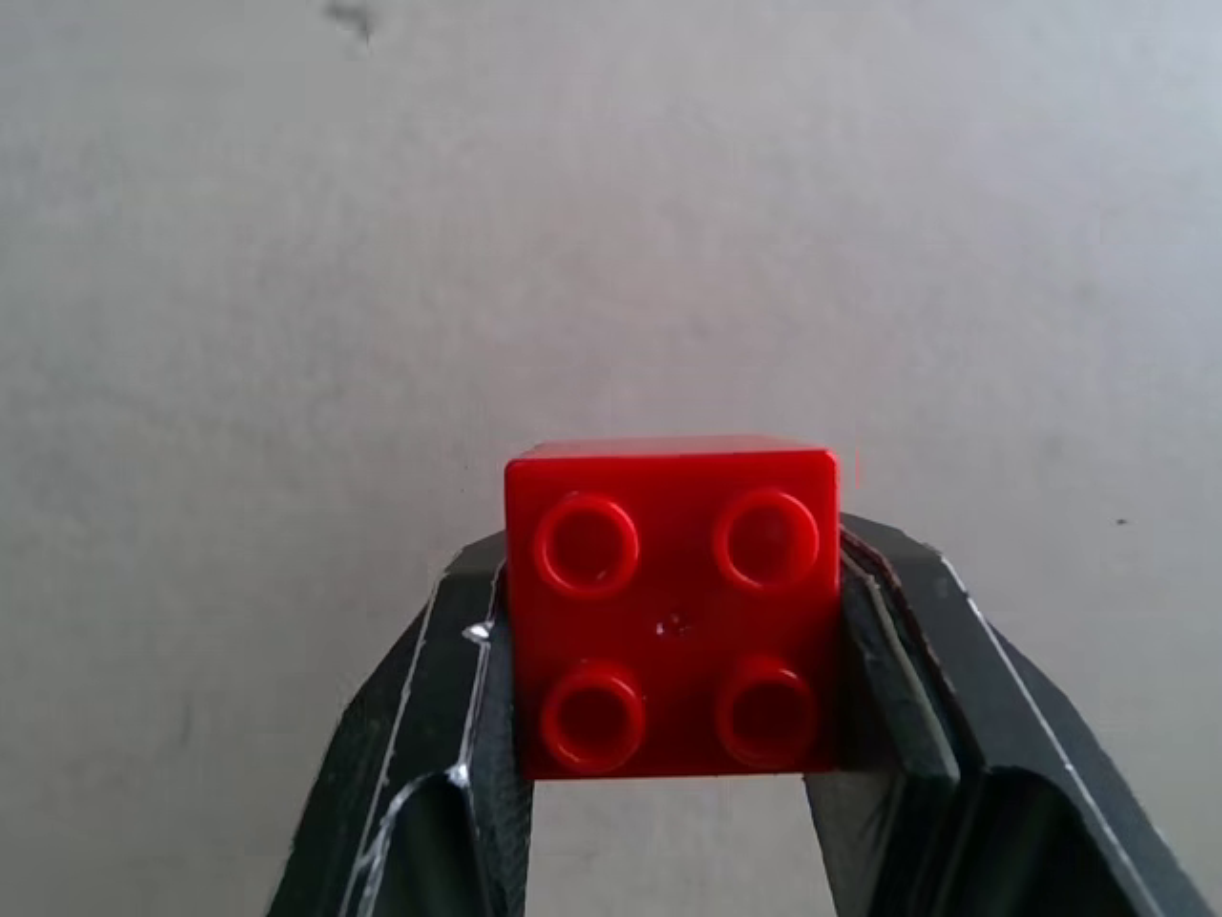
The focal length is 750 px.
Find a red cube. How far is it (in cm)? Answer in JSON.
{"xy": [676, 562], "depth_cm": 7.1}
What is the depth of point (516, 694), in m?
0.07
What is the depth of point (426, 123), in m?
0.13
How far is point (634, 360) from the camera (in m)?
0.13
